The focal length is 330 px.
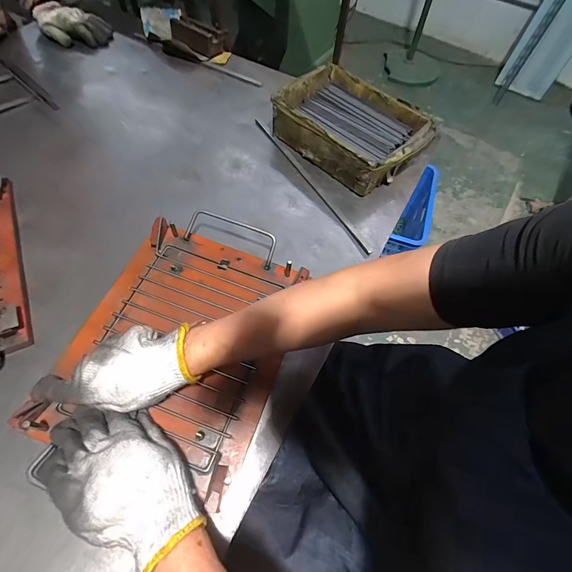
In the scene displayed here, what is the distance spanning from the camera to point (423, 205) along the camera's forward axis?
4.405 ft

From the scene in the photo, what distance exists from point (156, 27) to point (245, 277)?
28.55 inches

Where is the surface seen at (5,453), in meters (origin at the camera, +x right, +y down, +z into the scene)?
(-0.300, 0.179, 0.357)

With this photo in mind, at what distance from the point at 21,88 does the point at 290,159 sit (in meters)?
0.55

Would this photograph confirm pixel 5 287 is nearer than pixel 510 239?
No

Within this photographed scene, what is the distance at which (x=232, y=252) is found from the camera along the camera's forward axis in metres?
0.49

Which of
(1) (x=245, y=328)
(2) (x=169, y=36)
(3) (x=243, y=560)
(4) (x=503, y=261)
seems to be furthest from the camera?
(2) (x=169, y=36)

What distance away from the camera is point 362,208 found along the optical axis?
0.57 metres

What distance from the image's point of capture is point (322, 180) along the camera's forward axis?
0.60 metres

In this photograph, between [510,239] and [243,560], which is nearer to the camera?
[510,239]

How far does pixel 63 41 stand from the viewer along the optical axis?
0.75 meters

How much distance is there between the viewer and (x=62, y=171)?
21.51 inches

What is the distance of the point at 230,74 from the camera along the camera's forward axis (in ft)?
2.38

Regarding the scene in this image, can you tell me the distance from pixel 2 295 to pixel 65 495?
0.925 feet

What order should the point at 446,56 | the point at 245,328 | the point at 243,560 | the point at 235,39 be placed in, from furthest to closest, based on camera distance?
the point at 235,39 > the point at 446,56 > the point at 243,560 > the point at 245,328

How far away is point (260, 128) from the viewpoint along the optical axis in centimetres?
65.1

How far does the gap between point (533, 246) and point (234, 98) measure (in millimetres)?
631

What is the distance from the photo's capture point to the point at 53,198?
0.52 metres

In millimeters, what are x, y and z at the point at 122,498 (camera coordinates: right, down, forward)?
(-139, 181, 284)

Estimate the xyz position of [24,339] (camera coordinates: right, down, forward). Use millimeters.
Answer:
(-318, 65, 406)

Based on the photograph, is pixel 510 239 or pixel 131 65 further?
pixel 131 65

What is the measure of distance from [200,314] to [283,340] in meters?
0.15

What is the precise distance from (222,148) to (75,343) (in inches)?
15.74
